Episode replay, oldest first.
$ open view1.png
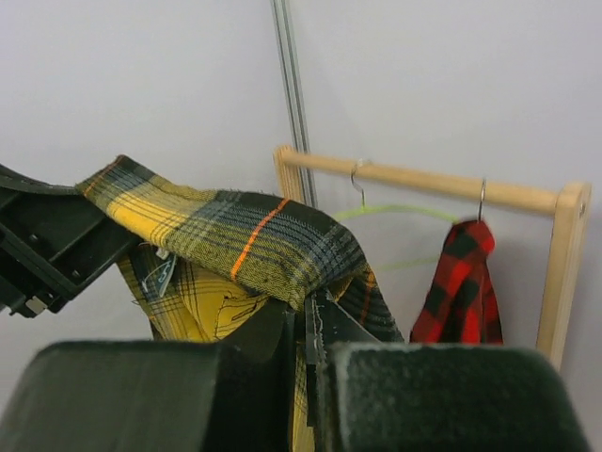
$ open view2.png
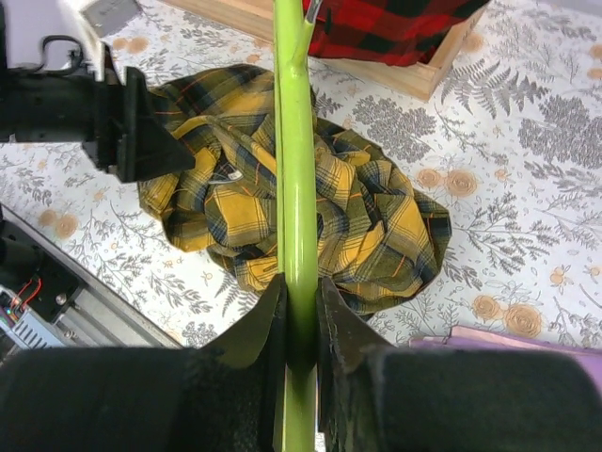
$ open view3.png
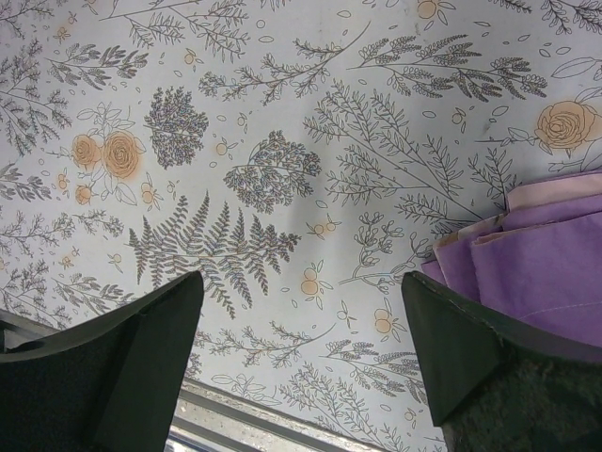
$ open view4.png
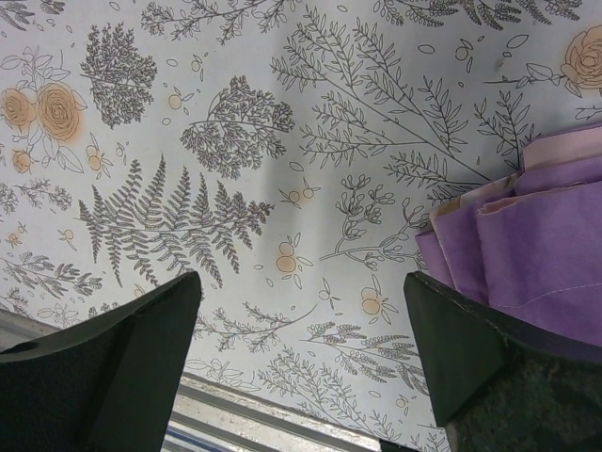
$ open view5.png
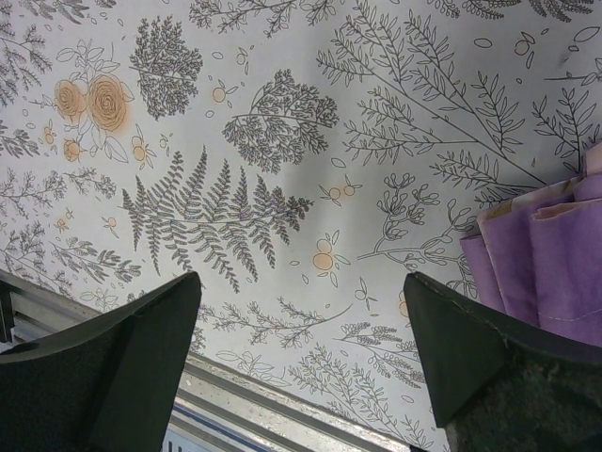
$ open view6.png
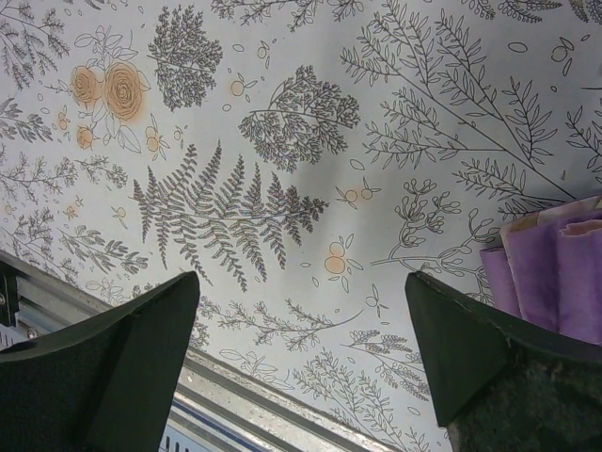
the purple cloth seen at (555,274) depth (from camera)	16cm
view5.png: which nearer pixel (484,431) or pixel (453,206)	pixel (484,431)
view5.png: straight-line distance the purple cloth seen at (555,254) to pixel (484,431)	10cm
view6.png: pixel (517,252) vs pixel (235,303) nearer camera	pixel (517,252)
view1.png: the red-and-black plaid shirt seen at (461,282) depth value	41cm
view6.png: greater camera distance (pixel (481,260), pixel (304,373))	pixel (304,373)
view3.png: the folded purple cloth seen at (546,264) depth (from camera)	20cm
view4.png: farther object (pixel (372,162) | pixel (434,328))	pixel (372,162)
